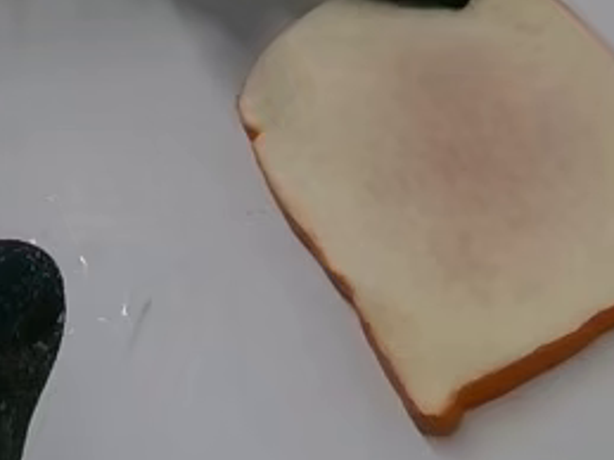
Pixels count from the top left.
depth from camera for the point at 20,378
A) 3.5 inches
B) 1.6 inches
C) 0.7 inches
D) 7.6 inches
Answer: A)
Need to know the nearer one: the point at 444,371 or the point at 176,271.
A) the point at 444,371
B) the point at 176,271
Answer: A)
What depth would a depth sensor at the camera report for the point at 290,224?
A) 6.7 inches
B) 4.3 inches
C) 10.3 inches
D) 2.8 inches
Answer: C)
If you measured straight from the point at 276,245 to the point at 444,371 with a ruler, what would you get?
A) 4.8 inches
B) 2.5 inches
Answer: B)
